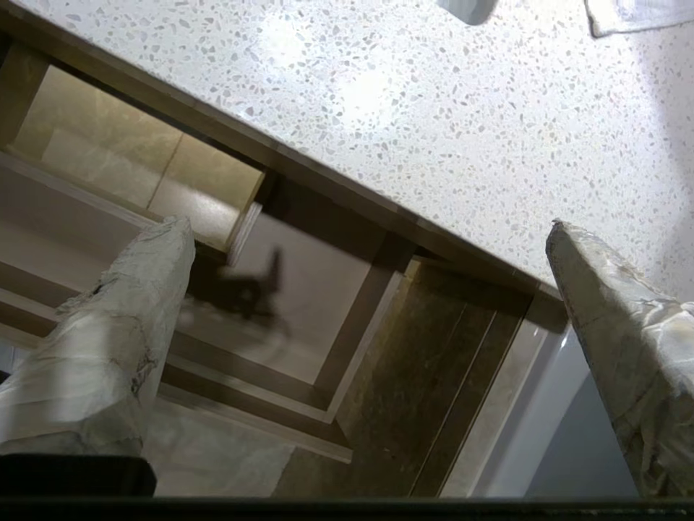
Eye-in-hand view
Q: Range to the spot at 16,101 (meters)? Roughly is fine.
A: about 0.63 meters
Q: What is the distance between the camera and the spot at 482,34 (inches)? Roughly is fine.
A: about 12 inches
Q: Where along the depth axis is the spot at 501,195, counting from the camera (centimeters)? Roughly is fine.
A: about 31 centimeters
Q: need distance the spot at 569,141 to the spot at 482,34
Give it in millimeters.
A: about 95 millimeters
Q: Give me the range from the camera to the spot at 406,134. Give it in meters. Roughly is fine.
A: about 0.29 meters
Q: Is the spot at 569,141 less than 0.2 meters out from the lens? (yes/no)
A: no
